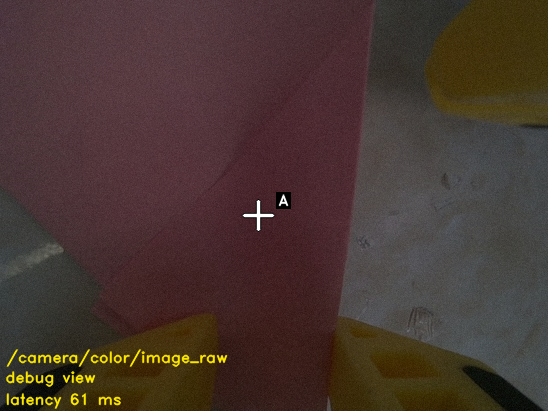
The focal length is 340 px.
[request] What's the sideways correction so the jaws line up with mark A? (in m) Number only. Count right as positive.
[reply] -0.004
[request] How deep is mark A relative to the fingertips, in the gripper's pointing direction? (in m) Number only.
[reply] 0.016
